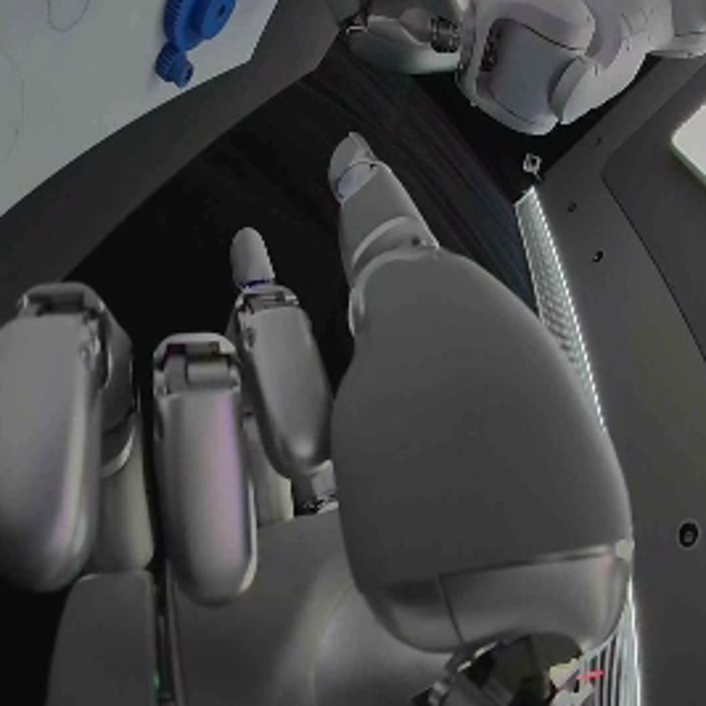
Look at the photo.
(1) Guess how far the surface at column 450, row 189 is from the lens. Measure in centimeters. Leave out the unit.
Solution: 203
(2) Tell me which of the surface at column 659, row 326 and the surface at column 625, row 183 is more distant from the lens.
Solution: surface at column 625, row 183
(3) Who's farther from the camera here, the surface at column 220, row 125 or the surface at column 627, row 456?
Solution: surface at column 627, row 456
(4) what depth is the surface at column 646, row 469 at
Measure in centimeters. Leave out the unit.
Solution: 134
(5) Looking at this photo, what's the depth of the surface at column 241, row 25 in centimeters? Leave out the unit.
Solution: 25
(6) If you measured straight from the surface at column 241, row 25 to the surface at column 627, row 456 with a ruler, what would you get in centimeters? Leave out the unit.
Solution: 198
